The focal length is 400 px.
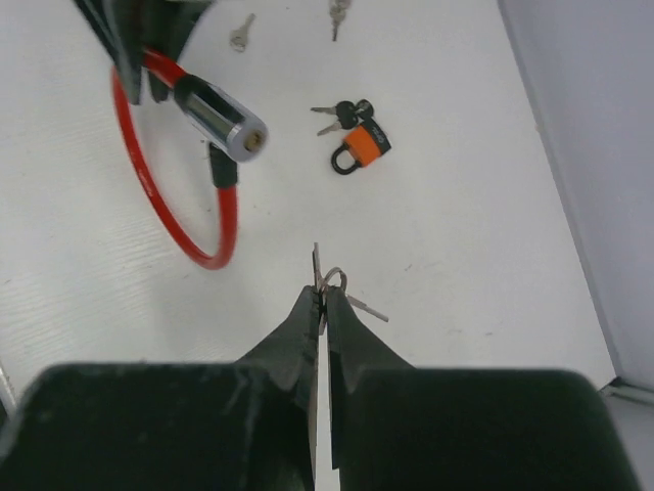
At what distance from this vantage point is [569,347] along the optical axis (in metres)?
0.576

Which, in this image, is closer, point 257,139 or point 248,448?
point 248,448

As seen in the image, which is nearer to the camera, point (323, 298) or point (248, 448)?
point (248, 448)

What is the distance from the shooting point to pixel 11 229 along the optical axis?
1.155 ft

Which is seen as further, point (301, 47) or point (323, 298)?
point (301, 47)

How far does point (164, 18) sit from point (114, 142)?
0.201m

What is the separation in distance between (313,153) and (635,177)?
42.7 centimetres

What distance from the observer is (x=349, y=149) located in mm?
464

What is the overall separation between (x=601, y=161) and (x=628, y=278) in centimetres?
17.6

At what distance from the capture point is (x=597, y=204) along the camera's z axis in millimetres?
575

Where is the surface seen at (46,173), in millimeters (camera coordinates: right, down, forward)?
(-261, -69, 364)

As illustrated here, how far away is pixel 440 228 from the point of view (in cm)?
51.1

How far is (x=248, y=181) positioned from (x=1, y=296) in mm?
246

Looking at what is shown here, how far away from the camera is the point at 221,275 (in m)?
0.413

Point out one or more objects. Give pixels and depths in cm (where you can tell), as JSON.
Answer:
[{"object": "small key", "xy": [316, 258]}, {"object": "orange padlock", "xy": [357, 151], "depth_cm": 45.7}]

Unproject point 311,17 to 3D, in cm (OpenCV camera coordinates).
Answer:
(-2.1, -27.2, 46.7)

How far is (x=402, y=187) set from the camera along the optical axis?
1.624 feet

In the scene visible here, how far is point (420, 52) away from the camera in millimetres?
518
